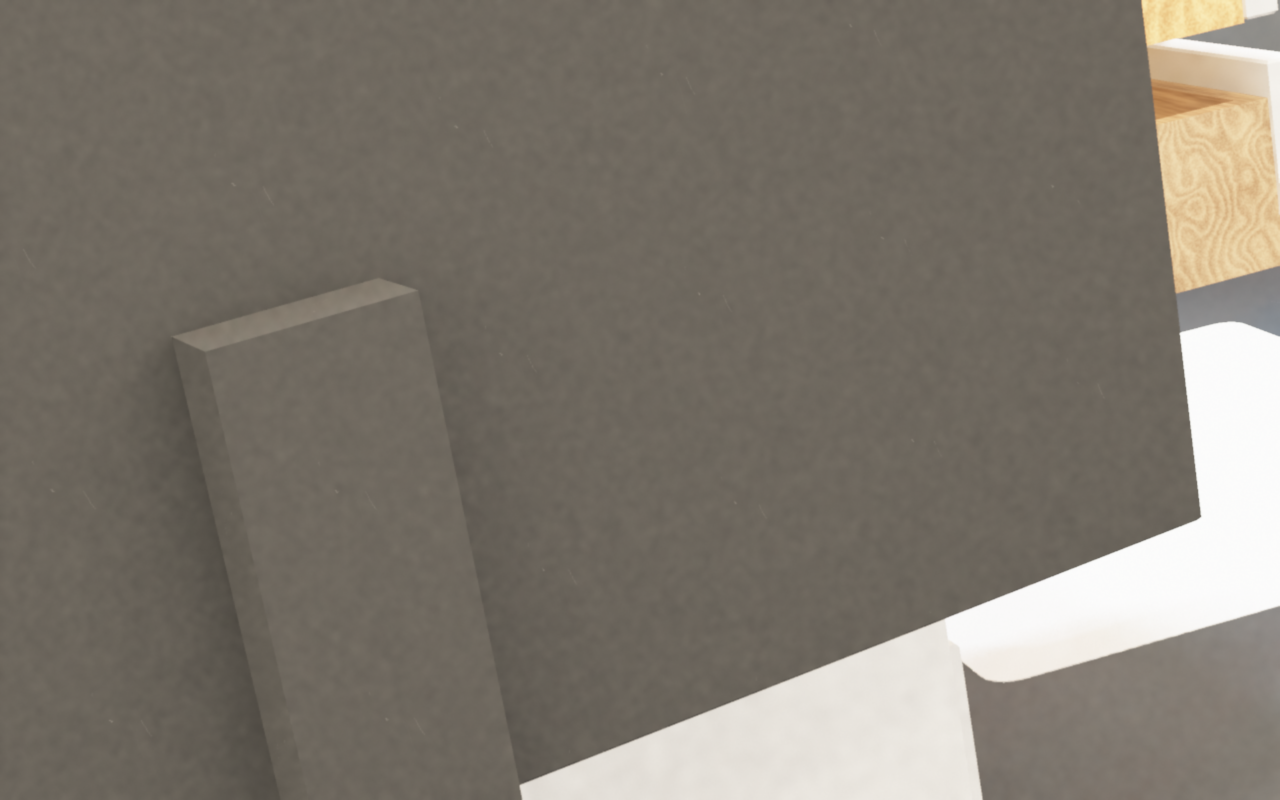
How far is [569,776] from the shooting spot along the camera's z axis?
76.8 centimetres

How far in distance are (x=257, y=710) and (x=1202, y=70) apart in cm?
43.0

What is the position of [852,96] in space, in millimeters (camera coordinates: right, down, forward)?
(59, -84, 668)

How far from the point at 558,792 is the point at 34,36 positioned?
12.42 inches

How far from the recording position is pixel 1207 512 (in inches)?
44.73

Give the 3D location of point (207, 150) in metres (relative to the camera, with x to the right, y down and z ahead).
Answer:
(-0.104, -0.060, 0.583)

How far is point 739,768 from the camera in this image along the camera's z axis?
2.581 ft

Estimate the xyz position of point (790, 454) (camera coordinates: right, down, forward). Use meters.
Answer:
(0.042, 0.015, 0.678)

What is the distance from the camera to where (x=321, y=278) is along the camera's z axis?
0.60 m

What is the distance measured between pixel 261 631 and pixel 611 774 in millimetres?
210

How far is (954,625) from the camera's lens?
3.472 ft

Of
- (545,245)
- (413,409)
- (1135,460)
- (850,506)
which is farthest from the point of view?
(1135,460)

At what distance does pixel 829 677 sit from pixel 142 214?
0.31 meters

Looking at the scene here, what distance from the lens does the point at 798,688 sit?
0.79m

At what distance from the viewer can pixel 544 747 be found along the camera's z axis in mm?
655

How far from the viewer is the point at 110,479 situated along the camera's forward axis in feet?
1.92

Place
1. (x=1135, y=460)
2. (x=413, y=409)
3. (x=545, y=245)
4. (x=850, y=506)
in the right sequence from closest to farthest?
(x=413, y=409), (x=545, y=245), (x=850, y=506), (x=1135, y=460)

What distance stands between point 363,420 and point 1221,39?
4.062 ft

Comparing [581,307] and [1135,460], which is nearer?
[581,307]

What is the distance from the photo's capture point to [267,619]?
582mm

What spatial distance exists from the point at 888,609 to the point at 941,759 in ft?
0.41

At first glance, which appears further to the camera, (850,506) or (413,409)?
(850,506)

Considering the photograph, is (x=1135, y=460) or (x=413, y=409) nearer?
(x=413, y=409)
